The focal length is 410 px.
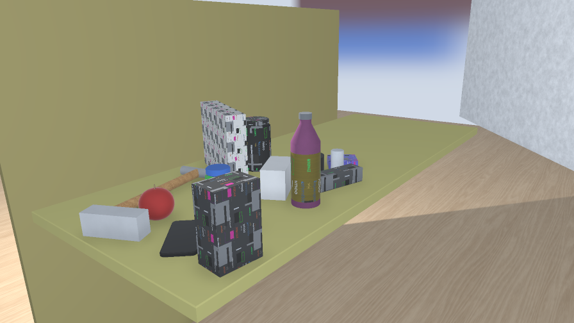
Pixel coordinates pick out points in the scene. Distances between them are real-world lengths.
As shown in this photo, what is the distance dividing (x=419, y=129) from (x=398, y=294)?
70.2cm

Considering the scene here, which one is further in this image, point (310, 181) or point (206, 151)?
point (206, 151)

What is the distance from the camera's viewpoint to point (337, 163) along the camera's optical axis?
3.862 feet

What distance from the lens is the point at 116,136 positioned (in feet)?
4.02

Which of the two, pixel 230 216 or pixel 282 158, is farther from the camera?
pixel 282 158

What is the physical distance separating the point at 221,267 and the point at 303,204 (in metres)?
0.32

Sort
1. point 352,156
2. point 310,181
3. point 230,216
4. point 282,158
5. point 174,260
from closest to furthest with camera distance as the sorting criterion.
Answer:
point 230,216 → point 174,260 → point 310,181 → point 282,158 → point 352,156

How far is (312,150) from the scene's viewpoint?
92.6cm

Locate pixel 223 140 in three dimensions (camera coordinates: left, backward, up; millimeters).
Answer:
(167, -1084, 55)

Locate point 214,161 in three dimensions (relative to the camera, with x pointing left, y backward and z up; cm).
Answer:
(21.3, -120.8, -0.1)

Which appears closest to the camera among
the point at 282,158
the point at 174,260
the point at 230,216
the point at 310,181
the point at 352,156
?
the point at 230,216

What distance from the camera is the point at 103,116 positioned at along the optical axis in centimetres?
118.4

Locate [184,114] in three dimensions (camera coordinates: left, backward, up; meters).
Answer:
(0.350, -1.406, 0.160)

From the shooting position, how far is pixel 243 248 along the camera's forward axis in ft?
2.35

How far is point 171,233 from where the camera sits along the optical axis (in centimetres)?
83.3

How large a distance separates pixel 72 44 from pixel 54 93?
13.7 cm

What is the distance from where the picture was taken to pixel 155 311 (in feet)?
4.76

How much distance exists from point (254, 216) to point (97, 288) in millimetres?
805

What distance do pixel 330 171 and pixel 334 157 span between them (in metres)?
0.09

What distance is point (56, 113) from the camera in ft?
3.55

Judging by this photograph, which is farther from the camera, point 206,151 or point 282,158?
point 206,151

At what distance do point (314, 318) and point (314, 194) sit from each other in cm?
84.6

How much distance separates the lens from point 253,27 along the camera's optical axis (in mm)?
1594
